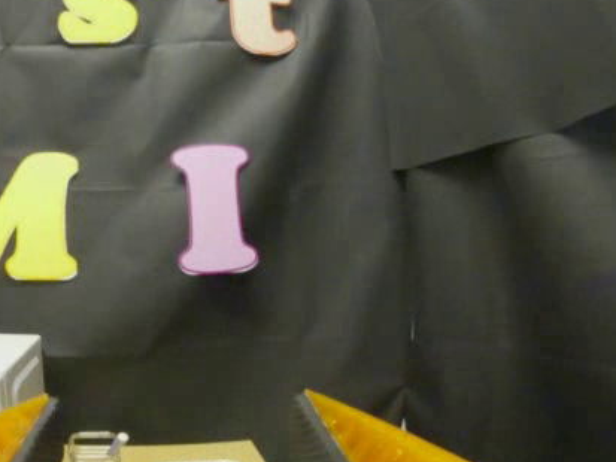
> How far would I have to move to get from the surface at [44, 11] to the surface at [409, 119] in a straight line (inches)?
Just about 35.7 in.
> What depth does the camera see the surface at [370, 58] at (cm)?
Looks like 111.2 cm.
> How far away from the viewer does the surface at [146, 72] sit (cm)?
About 98.0 cm.
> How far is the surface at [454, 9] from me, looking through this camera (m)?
Estimated at 0.874 m.
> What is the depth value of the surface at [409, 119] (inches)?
The depth is 40.3 in.
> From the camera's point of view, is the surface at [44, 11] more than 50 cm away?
Yes.
